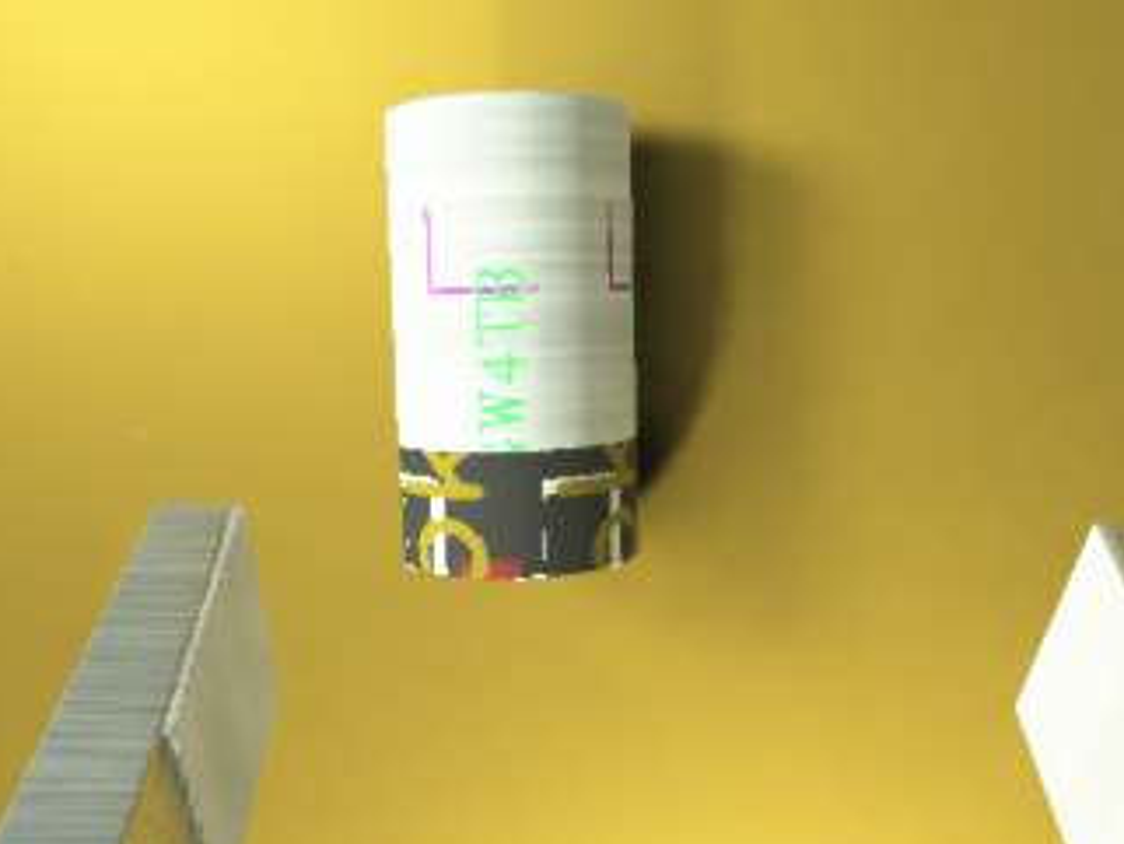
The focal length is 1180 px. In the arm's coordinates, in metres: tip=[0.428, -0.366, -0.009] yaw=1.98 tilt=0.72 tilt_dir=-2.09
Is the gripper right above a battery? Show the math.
Battery: pixel (512, 334)
Where the gripper would land, going straight down: (841, 501)
Gap right in the image: about -0.034 m
Gap up in the image: about 0.021 m
Image right, in the arm's axes = (cos(yaw), sin(yaw)) = (cos(1.98), sin(1.98)) = (-0.398, 0.917)
Image up, in the arm's axes = (-sin(yaw), cos(yaw)) = (-0.917, -0.398)
Move = gap right * image right + gap up * image up = -0.034 * (-0.398, 0.917) + 0.021 * (-0.917, -0.398) = (-0.006, -0.040) m
Target = tip + move = (0.428, -0.366) + (-0.006, -0.040) = (0.422, -0.406) m
Length of the move = sqrt((-0.006)^2 + (-0.040)^2) = 0.040 m
Lined up (within 0.02 m)? 0.040 >= 0.02, so no
